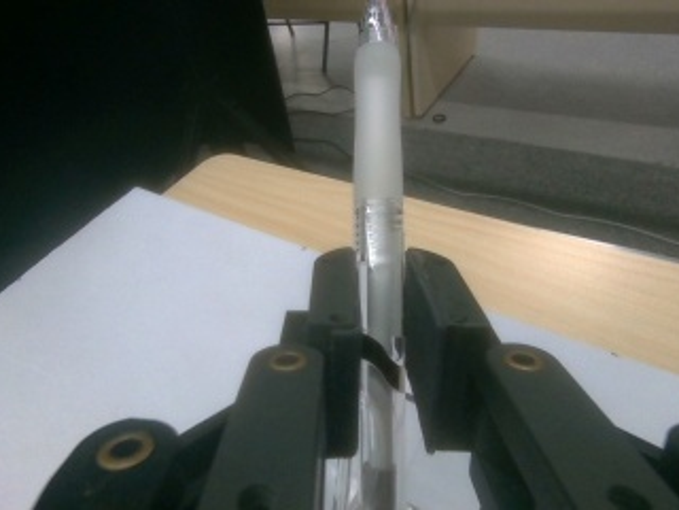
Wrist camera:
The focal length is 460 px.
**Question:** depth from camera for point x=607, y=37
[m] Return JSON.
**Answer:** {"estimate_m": 1.93}

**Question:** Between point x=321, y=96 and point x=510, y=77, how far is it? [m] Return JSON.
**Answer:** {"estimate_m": 0.78}

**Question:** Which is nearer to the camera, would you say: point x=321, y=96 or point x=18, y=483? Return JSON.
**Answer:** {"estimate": "point x=18, y=483"}

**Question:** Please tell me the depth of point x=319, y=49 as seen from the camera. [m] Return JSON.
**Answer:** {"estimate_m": 2.36}

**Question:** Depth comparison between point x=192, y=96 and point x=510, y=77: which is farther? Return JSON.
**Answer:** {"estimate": "point x=510, y=77"}

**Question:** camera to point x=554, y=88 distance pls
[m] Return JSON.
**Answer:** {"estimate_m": 1.72}

